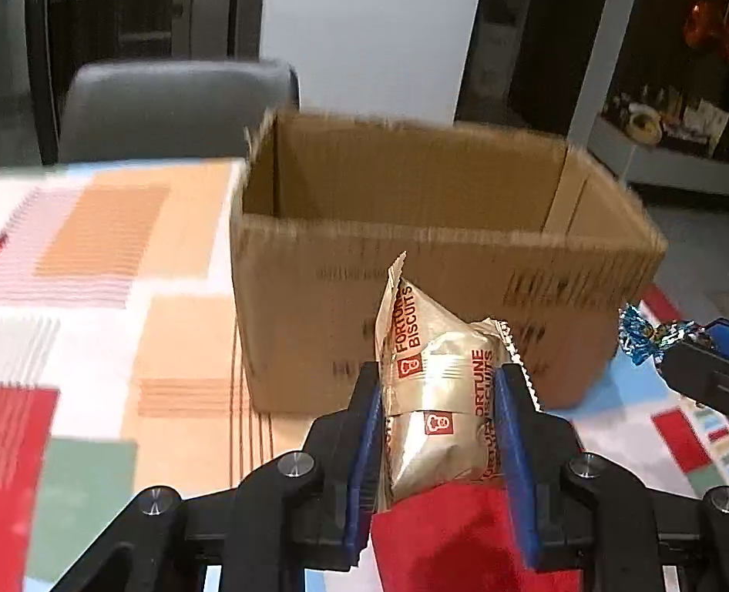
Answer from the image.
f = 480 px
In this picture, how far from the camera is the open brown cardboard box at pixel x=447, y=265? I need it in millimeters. 222 millimeters
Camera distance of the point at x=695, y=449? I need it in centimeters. 29 centimeters
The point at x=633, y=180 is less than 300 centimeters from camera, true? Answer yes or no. yes
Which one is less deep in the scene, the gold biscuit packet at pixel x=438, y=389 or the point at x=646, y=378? the gold biscuit packet at pixel x=438, y=389
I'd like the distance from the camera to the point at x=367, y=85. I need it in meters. 1.28 meters
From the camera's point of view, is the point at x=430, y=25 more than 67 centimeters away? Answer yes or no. yes
